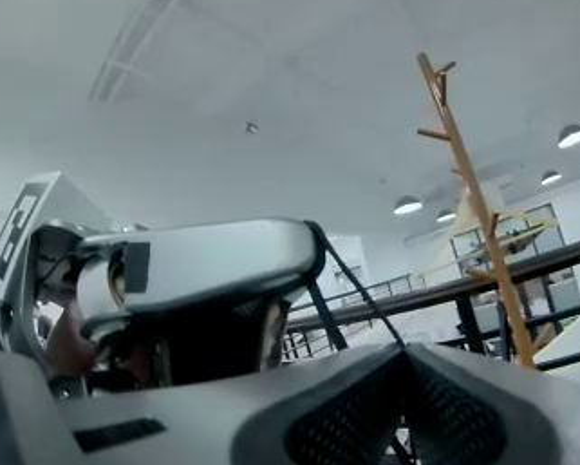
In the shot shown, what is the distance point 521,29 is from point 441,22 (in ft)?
3.49

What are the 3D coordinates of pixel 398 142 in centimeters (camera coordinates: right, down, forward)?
(175.8, -155.3, 420.6)

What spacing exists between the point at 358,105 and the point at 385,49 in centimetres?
98.2

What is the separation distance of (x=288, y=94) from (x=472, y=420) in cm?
360.3

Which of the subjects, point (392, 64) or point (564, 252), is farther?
point (392, 64)

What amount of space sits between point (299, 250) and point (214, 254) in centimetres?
2.9

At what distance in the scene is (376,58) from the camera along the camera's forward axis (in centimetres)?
268.8

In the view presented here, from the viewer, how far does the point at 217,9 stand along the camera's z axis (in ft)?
6.89

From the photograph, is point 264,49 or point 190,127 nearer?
point 264,49

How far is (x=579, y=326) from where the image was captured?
137.9 cm

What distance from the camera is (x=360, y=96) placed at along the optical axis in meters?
3.31

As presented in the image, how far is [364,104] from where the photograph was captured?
3.43 metres

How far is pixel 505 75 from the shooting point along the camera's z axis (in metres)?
2.54

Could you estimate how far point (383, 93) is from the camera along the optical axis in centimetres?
322.3

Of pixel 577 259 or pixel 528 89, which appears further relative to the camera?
pixel 528 89

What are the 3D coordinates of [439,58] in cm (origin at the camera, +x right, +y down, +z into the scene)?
(166.1, -215.9, 256.5)

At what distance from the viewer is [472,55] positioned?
239.5 cm

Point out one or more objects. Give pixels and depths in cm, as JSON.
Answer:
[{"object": "coat rack", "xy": [474, 205], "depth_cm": 54.5}]
